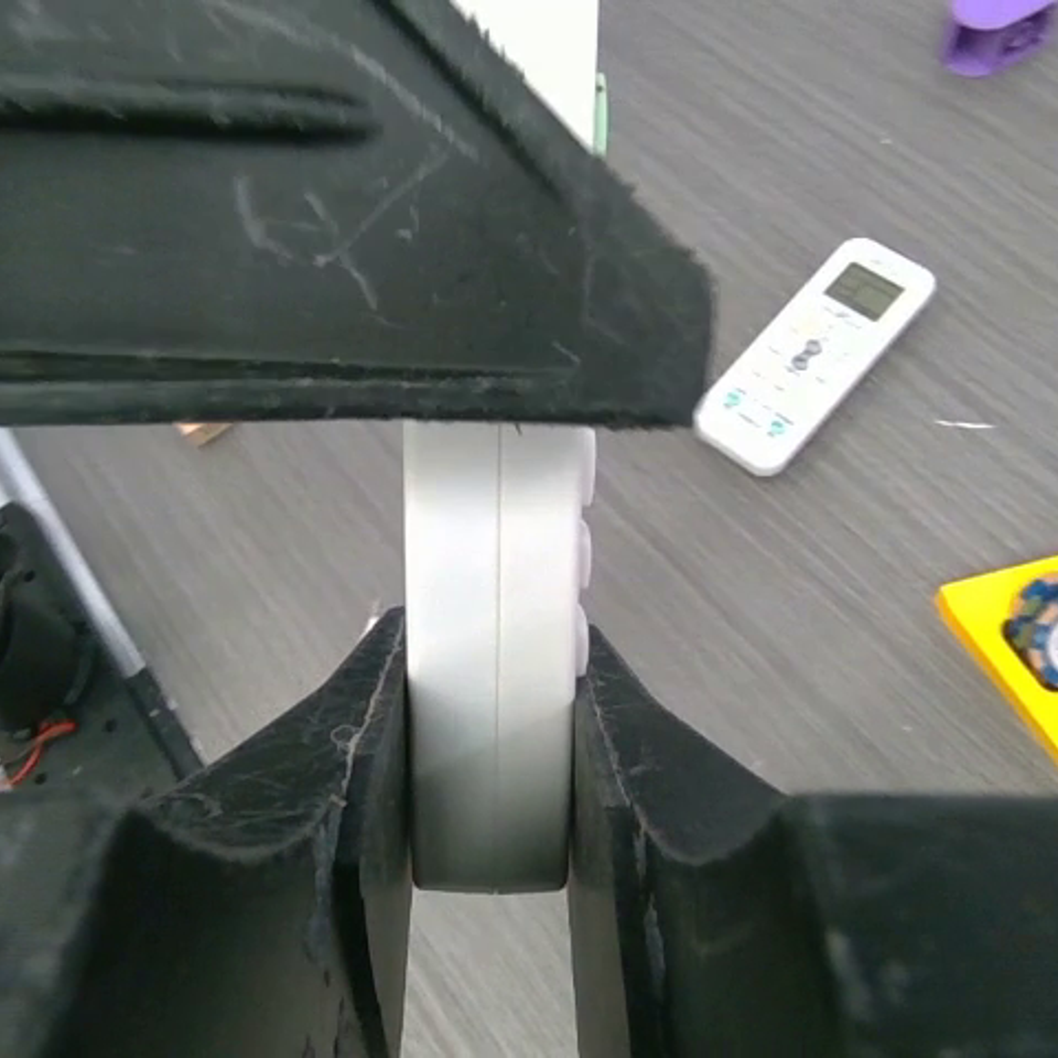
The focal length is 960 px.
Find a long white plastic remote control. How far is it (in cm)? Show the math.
Pixel: (776, 395)
Edge pixels: (774, 318), (852, 386)
Apparent size = sqrt((852 - 774)^2 + (386 - 318)^2) = 103 px
Physical size ≈ 5.0 cm
Distance = focal length * physical size / apparent size = 960 * 5.0 / 103 = 46.6 cm
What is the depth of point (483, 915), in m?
0.395
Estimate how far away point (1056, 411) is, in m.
0.436
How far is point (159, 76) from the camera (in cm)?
7.5
